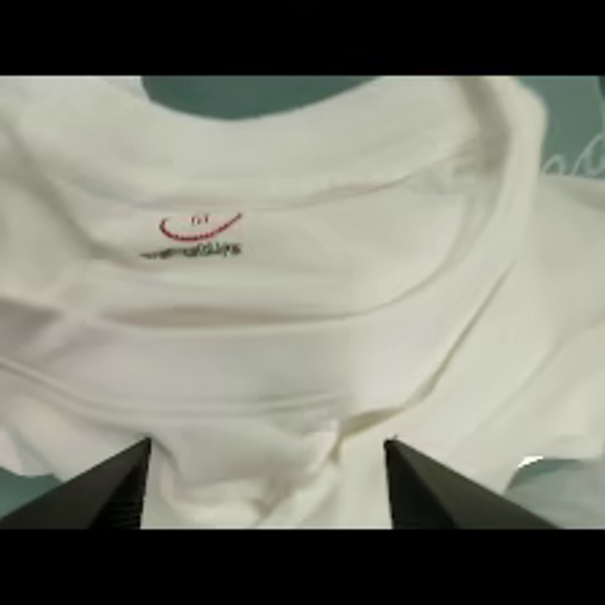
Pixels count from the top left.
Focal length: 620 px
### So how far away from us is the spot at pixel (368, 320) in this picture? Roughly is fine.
10in

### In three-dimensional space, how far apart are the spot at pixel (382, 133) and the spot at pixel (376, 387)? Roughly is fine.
4in

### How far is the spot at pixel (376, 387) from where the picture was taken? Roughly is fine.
11in

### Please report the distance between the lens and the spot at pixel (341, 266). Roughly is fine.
10in

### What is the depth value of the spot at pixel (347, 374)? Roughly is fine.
11in

